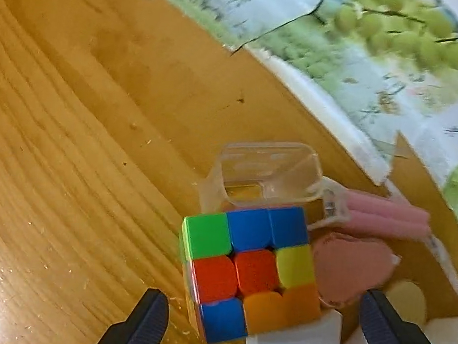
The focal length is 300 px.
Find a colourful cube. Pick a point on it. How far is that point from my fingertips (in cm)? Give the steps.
Where the fingertips would meet: at (260, 292), depth ≈ 13.1 cm
Colourful cube: at (250, 269), depth ≈ 12.5 cm
Forward = object depth - fingertip depth = 12.5 - 13.1 = -0.6 cm
Right of the fingertips ≈ -0.4 cm
Down from the fingertips ≈ -1.1 cm
Total distance = √(forward² + right² + down²) = √((-0.6)² + (-0.4)² + (-1.1)²) = 1.3 cm
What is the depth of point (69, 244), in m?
0.149
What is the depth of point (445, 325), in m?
0.185
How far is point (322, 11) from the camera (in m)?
0.240
